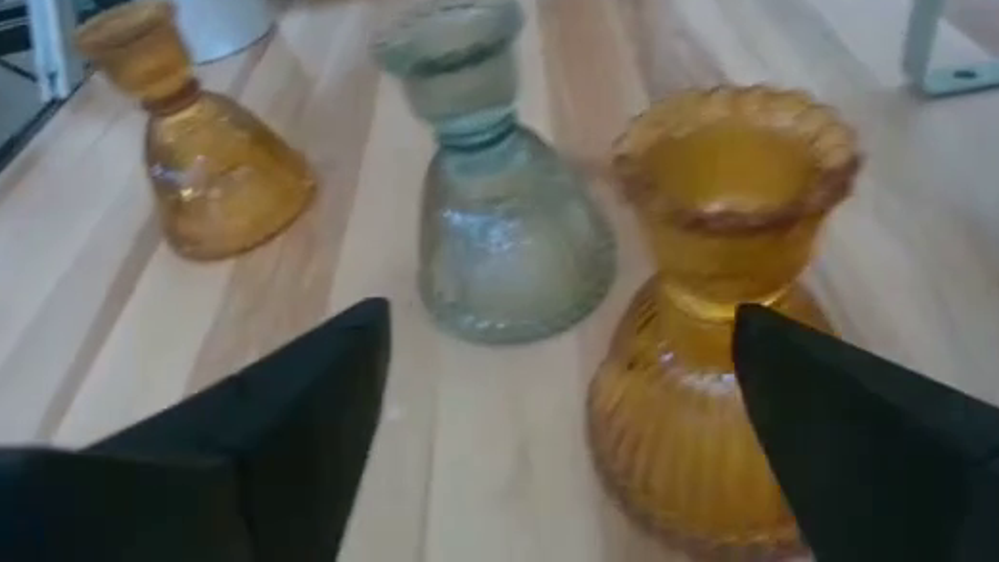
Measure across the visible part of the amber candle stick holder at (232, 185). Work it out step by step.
Actual size ≈ 9.9 cm
Opposite edges: (136, 0), (258, 244)
Size in pixels = √((258 - 136)² + (244 - 0)²) = 273 px
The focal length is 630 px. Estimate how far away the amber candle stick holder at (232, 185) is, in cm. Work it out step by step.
Distance from the camera = focal length × actual size / size in pixels = 630 × 9.9 / 273 = 22.8 cm
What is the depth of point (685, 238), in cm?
9.9
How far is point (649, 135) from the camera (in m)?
0.107
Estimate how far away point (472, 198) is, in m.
0.180
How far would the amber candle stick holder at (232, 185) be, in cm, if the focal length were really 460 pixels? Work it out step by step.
Distance from the camera = focal length × actual size / size in pixels = 460 × 9.9 / 273 = 16.7 cm
